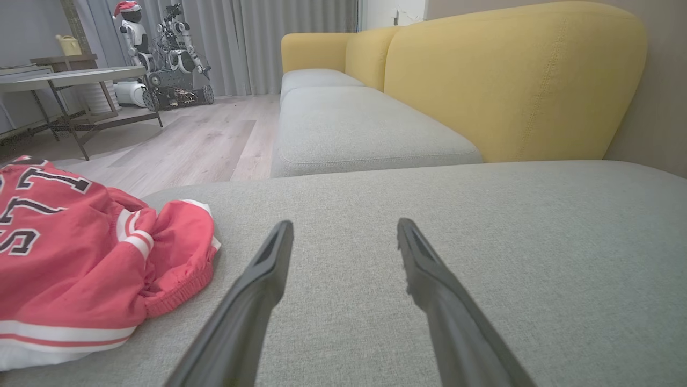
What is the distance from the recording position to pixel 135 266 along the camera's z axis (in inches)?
8.14

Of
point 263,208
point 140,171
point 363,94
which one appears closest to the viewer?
point 263,208

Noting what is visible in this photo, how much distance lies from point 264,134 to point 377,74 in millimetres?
908

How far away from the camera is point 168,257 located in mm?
255

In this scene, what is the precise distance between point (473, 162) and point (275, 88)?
338.5 cm

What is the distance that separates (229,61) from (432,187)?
3693mm

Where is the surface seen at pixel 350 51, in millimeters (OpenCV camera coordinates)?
(61, -1383, 2336)

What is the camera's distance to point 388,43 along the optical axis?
4.935 ft

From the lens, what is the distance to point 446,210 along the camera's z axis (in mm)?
339

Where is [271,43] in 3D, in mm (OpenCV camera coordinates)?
(-894, -2022, 3231)

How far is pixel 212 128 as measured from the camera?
2.085 metres

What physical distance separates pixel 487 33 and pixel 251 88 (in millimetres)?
3344

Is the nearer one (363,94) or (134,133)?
(363,94)

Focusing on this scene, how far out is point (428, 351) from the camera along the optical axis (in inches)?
7.62

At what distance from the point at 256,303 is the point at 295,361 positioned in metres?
0.146

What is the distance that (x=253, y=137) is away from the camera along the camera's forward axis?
187.3cm

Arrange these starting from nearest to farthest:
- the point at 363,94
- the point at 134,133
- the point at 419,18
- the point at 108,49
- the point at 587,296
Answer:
the point at 587,296 < the point at 363,94 < the point at 419,18 < the point at 134,133 < the point at 108,49

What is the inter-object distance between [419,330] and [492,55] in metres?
0.774

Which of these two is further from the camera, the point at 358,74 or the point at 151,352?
the point at 358,74

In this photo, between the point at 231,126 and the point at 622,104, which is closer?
the point at 622,104

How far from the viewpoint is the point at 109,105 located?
2.485m

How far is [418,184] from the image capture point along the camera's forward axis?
16.31 inches

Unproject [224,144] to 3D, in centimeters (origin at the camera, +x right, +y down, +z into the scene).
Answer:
(-79.3, -40.2, 174.1)
